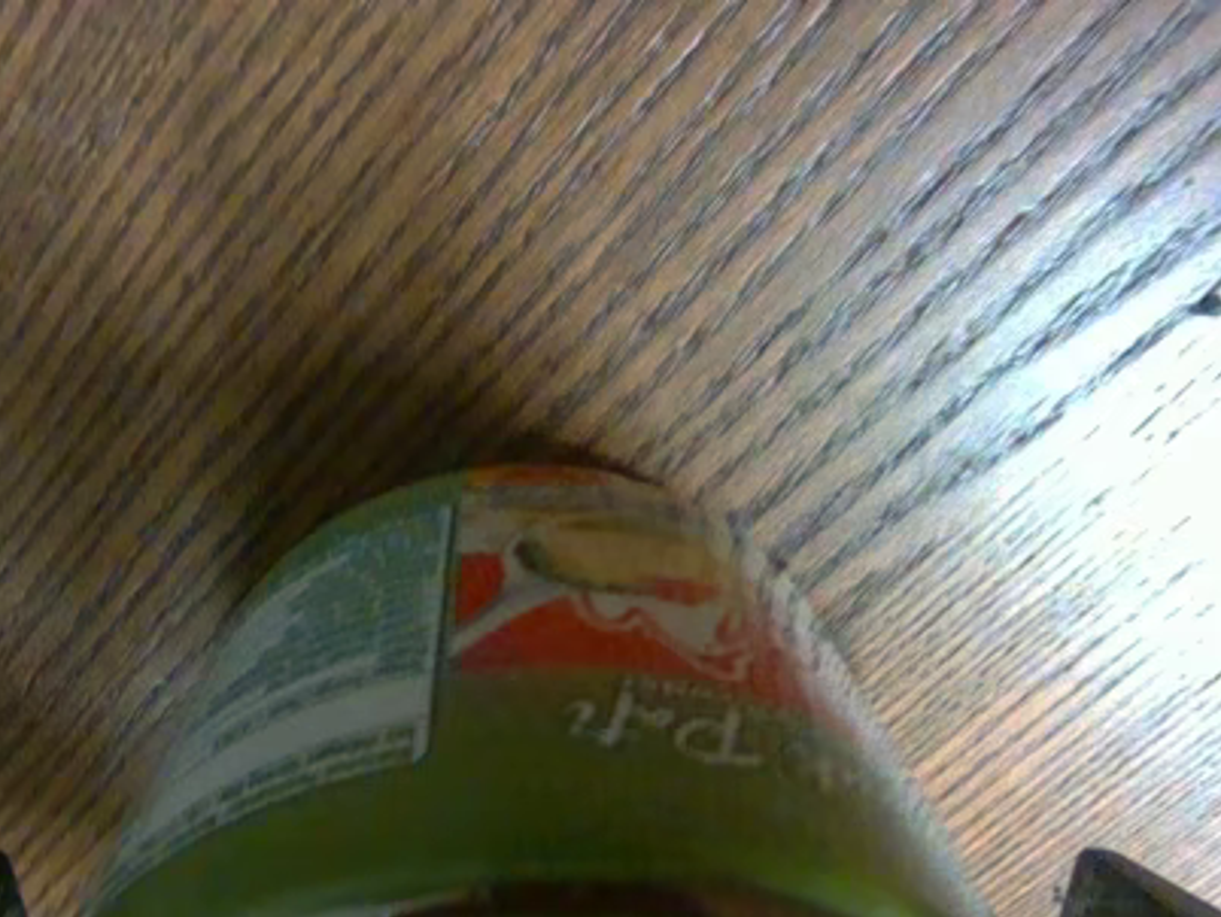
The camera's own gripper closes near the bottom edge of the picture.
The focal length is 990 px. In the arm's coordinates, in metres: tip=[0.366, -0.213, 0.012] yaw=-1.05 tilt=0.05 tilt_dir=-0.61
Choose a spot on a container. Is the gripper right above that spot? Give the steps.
Container: pixel (536, 851)
Where the gripper would land: (540, 772)
Offset right in the image ≈ -0.002 m
Offset up in the image ≈ 0.035 m, after correcting for the viewing angle (in raw pixels, the point is below the landing spot)
Image right, in the arm's axes = (cos(yaw), sin(yaw)) = (cos(-1.05), sin(-1.05)) = (0.498, -0.867)
Image up, in the arm's axes = (-sin(yaw), cos(yaw)) = (0.867, 0.498)
Move = offset right × image right + offset up × image up = -0.002 × (0.498, -0.867) + 0.035 × (0.867, 0.498) = (0.029, 0.019) m
New position = tip + move = (0.366, -0.213) + (0.029, 0.019) = (0.395, -0.194) m
Length of the move = √(0.029² + 0.019²) = 0.035 m
Lined up (within 0.02 m)? 0.035 ≥ 0.02, so no
